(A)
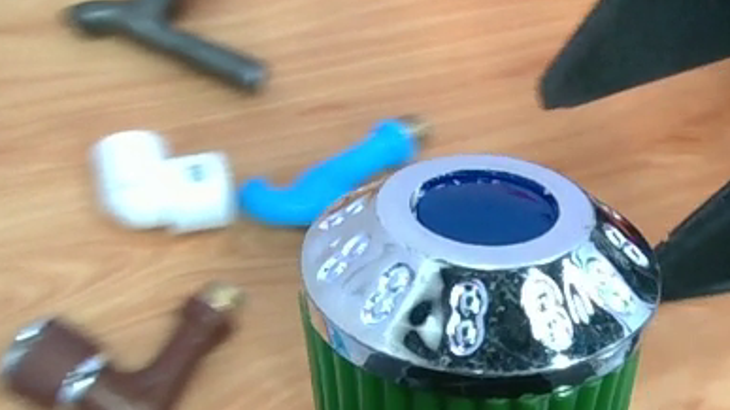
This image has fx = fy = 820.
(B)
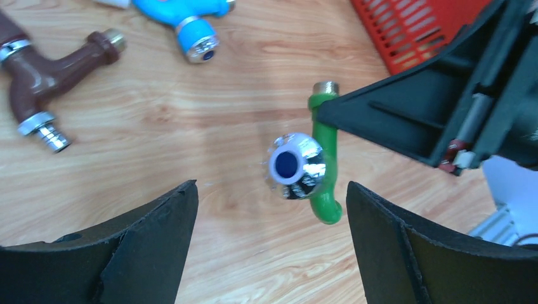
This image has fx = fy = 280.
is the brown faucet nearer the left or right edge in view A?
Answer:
Left
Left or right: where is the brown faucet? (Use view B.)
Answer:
Left
